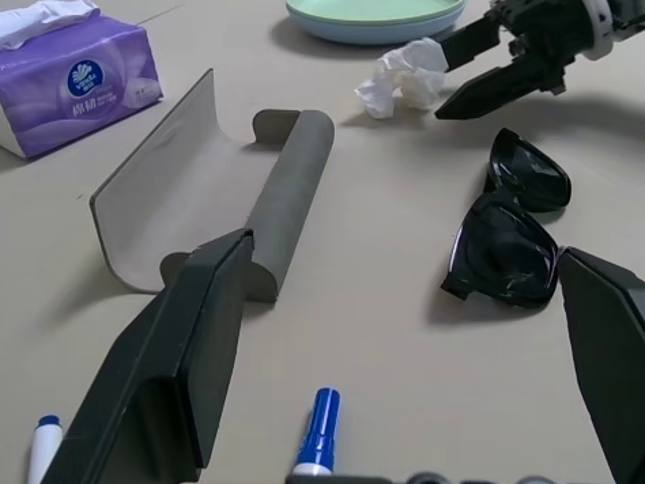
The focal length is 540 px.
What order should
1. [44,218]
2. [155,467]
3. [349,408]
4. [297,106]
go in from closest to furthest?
[155,467] → [349,408] → [44,218] → [297,106]

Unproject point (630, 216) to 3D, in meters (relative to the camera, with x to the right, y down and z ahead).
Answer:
(0.180, -0.015, 0.301)

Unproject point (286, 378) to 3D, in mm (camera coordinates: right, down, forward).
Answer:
(-15, 60, 238)

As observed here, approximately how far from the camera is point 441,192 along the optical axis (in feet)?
1.091

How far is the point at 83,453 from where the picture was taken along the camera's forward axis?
2.75 inches

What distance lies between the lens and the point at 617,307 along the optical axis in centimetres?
9.4

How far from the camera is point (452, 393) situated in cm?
22.5

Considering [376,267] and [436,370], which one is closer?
[436,370]

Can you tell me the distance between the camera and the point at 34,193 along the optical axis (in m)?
0.362

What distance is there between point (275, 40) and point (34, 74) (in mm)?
252

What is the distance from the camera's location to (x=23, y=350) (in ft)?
0.856

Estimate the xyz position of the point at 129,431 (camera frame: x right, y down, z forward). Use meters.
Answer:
(-0.026, 0.026, 0.076)

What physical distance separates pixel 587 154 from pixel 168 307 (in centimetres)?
34.1

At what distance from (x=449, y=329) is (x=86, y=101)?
12.43 inches

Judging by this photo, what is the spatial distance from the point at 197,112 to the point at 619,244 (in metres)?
0.267

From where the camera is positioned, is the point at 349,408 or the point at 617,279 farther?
the point at 349,408

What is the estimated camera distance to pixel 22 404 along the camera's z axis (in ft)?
0.781

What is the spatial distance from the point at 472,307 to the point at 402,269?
4.3cm

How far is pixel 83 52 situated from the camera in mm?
390

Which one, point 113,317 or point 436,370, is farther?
point 113,317

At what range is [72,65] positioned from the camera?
15.26 inches

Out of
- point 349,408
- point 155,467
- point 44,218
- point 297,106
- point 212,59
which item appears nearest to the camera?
point 155,467

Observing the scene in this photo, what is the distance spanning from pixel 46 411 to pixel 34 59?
25.5 cm
